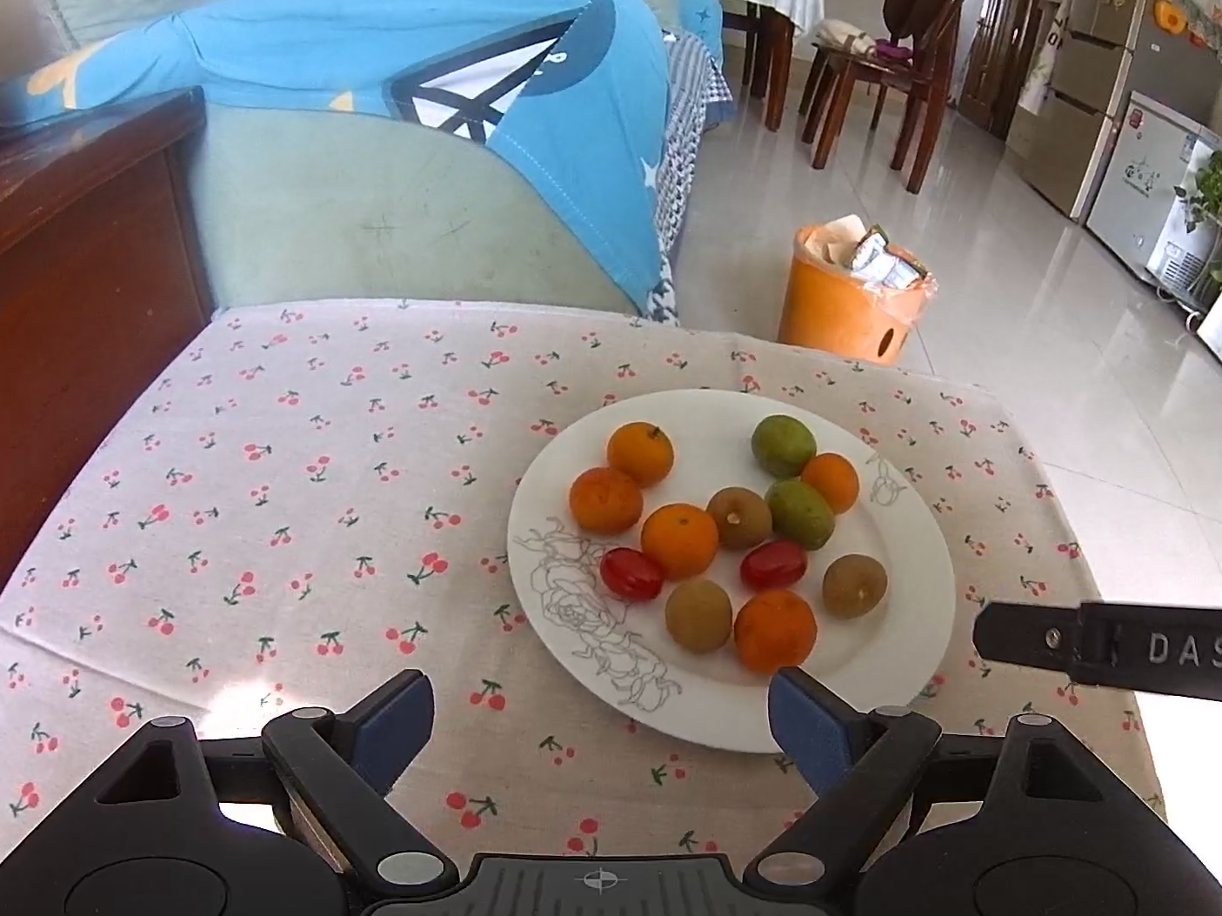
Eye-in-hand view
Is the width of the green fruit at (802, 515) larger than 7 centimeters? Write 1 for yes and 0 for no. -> 0
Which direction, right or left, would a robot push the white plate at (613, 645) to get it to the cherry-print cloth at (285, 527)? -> left
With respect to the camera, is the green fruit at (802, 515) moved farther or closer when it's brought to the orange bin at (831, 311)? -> farther
